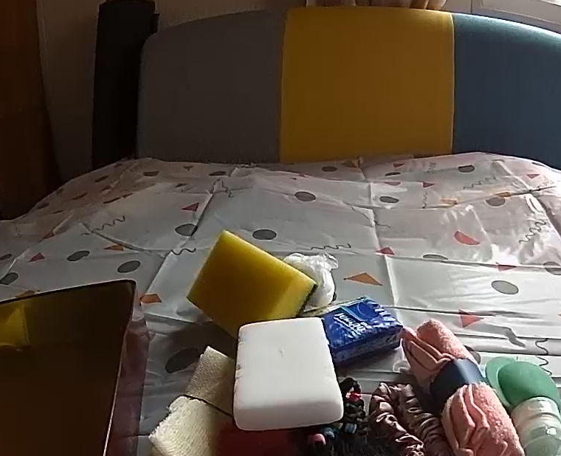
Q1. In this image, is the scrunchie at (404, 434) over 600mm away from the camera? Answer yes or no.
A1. No

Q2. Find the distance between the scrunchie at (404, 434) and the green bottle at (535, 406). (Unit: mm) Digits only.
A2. 89

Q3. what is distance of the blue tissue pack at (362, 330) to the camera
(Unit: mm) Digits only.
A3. 327

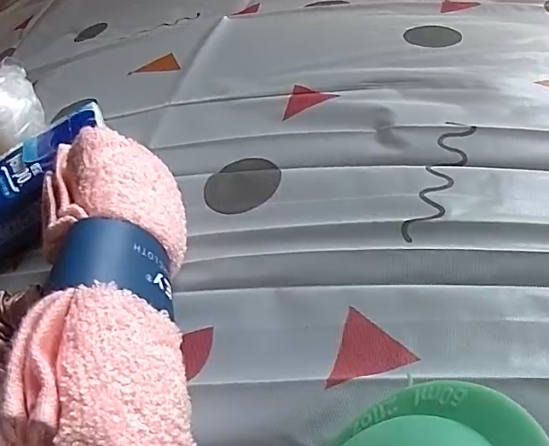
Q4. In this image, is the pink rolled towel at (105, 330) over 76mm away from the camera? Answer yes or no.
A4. Yes

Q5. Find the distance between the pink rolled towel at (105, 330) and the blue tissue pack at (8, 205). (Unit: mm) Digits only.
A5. 111

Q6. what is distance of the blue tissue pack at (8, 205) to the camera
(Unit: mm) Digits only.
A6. 198

